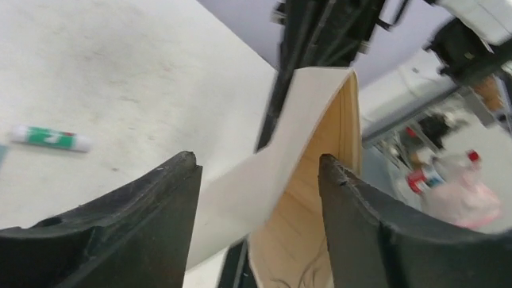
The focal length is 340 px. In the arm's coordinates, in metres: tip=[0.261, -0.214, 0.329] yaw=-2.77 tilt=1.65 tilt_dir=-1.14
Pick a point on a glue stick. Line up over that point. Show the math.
Glue stick: at (30, 135)
Spot straight below the gripper: below the image
Offset right in the image ≈ -0.091 m
Offset up in the image ≈ 0.162 m
Image right, in the arm's axes = (cos(yaw), sin(yaw)) = (cos(-2.77), sin(-2.77)) = (-0.932, -0.363)
Image up, in the arm's axes = (-sin(yaw), cos(yaw)) = (0.363, -0.932)
Move = offset right · image right + offset up · image up = -0.091 · (-0.932, -0.363) + 0.162 · (0.363, -0.932) = (0.144, -0.118) m
New position = tip + move = (0.261, -0.214) + (0.144, -0.118) = (0.405, -0.332) m
Length of the move = √(0.144² + (-0.118)²) = 0.186 m
Already lined up (within 0.02 m)? 0.186 ≥ 0.02, so no
